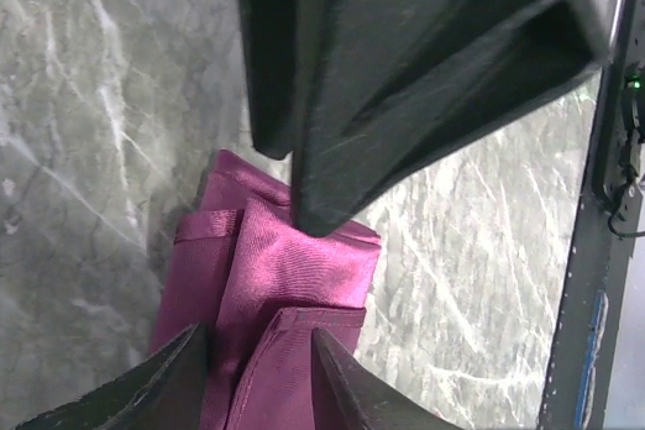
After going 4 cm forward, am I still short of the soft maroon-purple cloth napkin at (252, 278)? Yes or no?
No
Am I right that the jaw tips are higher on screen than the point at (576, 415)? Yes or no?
Yes
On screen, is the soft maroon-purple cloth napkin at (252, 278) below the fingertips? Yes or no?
No
